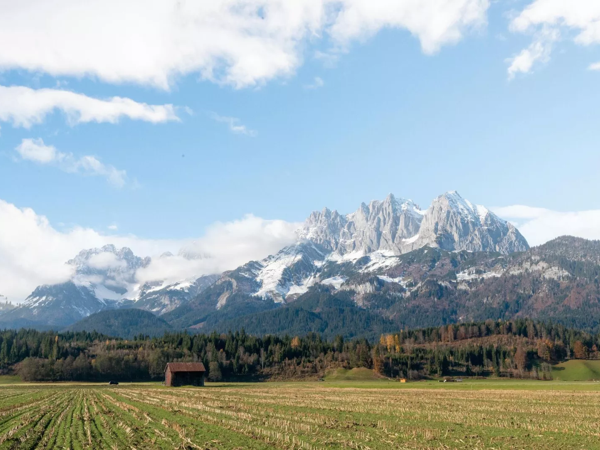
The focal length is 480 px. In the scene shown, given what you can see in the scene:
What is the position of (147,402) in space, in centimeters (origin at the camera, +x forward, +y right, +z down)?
(5764, -1811, 2114)

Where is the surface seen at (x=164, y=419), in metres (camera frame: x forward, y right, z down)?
(39.76, -11.13, 15.94)

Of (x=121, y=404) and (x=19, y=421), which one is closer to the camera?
(x=19, y=421)

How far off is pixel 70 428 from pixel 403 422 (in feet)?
81.9

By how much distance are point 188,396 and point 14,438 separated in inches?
1530

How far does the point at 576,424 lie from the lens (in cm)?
3720

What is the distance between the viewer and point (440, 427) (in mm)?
35559

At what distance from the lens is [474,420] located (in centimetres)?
4001

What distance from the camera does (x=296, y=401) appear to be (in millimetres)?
58131

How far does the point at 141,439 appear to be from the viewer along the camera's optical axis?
30.1m

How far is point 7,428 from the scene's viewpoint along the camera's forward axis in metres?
34.7

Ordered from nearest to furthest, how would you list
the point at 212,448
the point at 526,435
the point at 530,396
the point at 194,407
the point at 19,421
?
1. the point at 212,448
2. the point at 526,435
3. the point at 19,421
4. the point at 194,407
5. the point at 530,396

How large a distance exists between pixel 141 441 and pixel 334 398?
39586 millimetres

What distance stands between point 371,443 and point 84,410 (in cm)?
3271

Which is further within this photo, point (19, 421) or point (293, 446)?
point (19, 421)

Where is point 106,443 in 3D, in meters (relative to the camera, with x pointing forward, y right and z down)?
(29.00, -11.56, 13.06)

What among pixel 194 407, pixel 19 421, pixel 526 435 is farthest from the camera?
pixel 194 407

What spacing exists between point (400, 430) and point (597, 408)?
94.1ft

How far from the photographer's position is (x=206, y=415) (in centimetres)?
4208

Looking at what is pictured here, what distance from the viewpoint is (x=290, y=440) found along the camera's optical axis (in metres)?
29.9

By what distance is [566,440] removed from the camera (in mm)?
30532

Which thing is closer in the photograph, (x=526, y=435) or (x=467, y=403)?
(x=526, y=435)

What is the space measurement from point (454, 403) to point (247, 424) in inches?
1187
